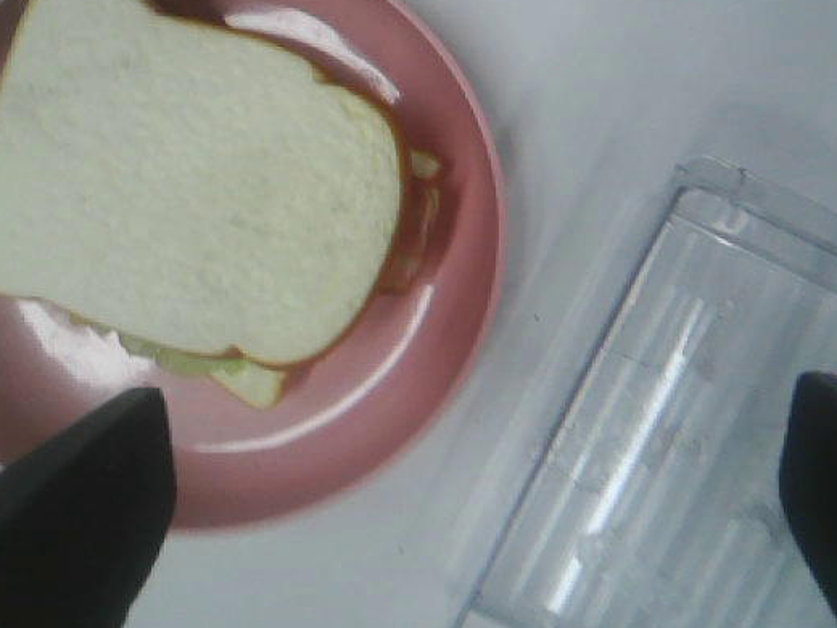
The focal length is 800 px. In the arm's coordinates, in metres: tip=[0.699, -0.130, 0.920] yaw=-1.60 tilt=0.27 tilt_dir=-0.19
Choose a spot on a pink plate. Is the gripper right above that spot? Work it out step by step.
Pink plate: at (31, 371)
Where the gripper would land: (437, 270)
Gap right in the image: about -0.141 m
Gap up in the image: about -0.036 m
Image right, in the arm's axes = (cos(yaw), sin(yaw)) = (cos(-1.60), sin(-1.60)) = (-0.029, -1.000)
Image up, in the arm's axes = (-sin(yaw), cos(yaw)) = (1.000, -0.029)
Move = gap right * image right + gap up * image up = -0.141 * (-0.029, -1.000) + (-0.036) * (1.000, -0.029) = (-0.032, 0.142) m
Target = tip + move = (0.699, -0.130) + (-0.032, 0.142) = (0.667, 0.012) m
Distance to move = sqrt((-0.032)^2 + 0.142^2) = 0.146 m
Lined up (within 0.02 m)? 0.146 >= 0.02, so no
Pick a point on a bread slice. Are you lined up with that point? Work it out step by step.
Bread slice: at (171, 182)
Where the gripper would land: (437, 270)
Gap right in the image: about -0.086 m
Gap up in the image: about 0.032 m
Image right, in the arm's axes = (cos(yaw), sin(yaw)) = (cos(-1.60), sin(-1.60)) = (-0.029, -1.000)
Image up, in the arm's axes = (-sin(yaw), cos(yaw)) = (1.000, -0.029)
Move = gap right * image right + gap up * image up = -0.086 * (-0.029, -1.000) + 0.032 * (1.000, -0.029) = (0.034, 0.085) m
Target = tip + move = (0.699, -0.130) + (0.034, 0.085) = (0.733, -0.045) m
Distance to move = sqrt(0.034^2 + 0.085^2) = 0.092 m
Lined up (within 0.02 m)? 0.092 >= 0.02, so no
